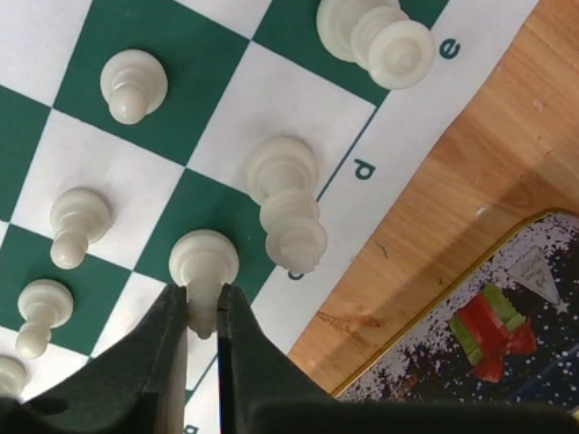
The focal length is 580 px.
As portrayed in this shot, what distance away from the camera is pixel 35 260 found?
6.34 inches

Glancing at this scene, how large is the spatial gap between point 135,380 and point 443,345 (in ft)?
0.382

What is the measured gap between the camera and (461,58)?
0.148 m

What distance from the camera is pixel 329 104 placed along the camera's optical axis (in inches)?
5.90

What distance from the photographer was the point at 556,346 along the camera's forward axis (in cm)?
14.7

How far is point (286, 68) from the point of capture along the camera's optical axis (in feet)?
0.472

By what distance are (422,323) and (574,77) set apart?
0.269 ft

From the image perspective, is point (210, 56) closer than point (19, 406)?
No

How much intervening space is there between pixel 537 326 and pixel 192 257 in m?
0.091

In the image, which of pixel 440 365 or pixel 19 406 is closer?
pixel 19 406

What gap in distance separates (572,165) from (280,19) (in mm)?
93

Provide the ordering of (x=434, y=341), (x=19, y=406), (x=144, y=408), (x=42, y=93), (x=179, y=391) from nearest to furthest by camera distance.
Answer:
(x=19, y=406) < (x=144, y=408) < (x=179, y=391) < (x=42, y=93) < (x=434, y=341)

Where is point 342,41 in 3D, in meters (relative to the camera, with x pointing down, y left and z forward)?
(-0.039, -0.012, 0.132)

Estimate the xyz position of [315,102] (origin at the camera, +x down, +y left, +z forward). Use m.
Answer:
(-0.029, -0.006, 0.149)

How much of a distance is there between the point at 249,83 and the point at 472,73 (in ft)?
0.183

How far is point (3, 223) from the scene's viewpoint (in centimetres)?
15.4

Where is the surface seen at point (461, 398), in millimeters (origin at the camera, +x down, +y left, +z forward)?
(49, -46, 161)

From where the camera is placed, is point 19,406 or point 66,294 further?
point 66,294

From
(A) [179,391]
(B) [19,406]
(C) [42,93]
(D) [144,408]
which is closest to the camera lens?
(B) [19,406]

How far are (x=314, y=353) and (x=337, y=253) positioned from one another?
4.1 cm

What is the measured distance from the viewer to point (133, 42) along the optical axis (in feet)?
0.443

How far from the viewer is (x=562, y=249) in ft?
0.533

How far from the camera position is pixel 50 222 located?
0.155 meters
